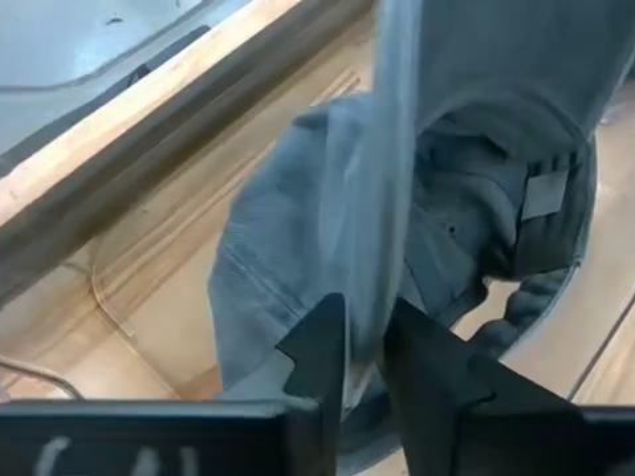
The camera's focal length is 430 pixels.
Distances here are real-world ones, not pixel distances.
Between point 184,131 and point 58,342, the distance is 113 mm.
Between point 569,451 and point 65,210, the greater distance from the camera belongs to point 65,210.
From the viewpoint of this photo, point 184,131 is 218 mm away.
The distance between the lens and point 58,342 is 189 mm.
